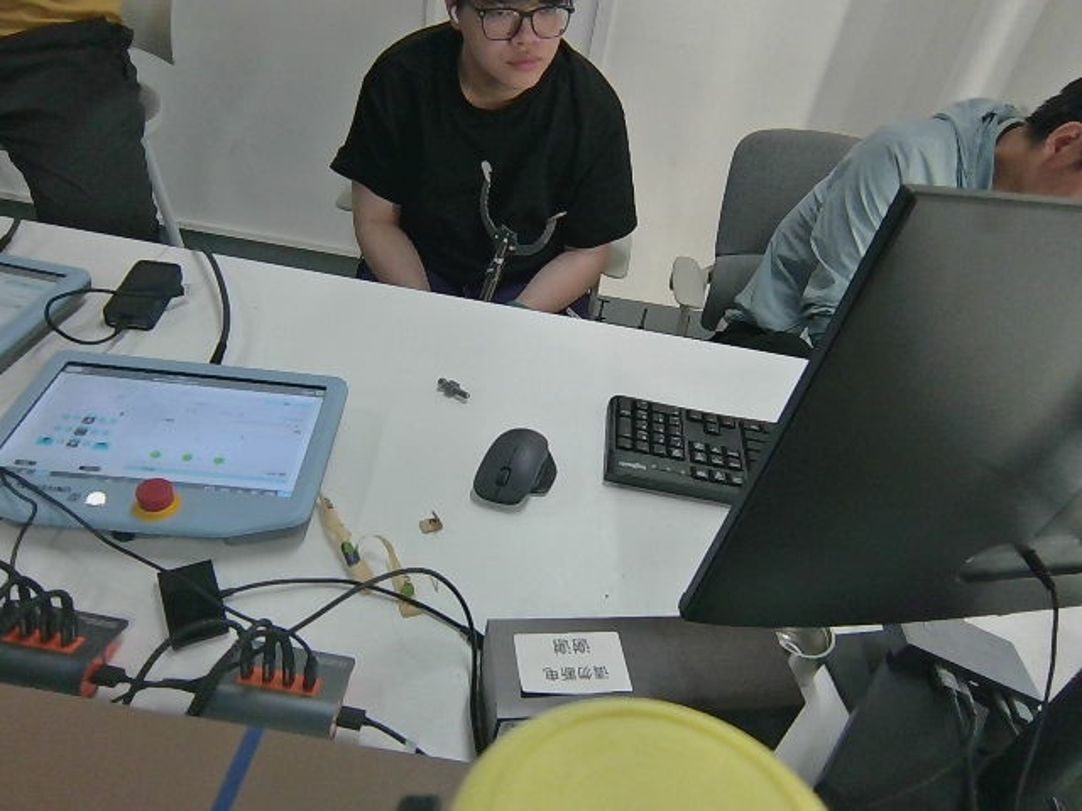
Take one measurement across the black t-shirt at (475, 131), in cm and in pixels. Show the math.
Actual span ≈ 46.0 cm
Edge pixels: (396, 46), (584, 247)
Span in the image = √((584 - 396)² + (247 - 46)²) = 275 px
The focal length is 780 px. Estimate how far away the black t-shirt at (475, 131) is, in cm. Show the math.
Depth = focal length · actual span / span in the image = 780 · 46.0 / 275 = 130.5 cm
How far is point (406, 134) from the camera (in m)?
1.303
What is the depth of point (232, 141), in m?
2.237
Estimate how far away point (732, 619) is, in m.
0.520
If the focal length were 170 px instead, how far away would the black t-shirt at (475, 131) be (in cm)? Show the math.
Depth = focal length · actual span / span in the image = 170 · 46.0 / 275 = 28.4 cm
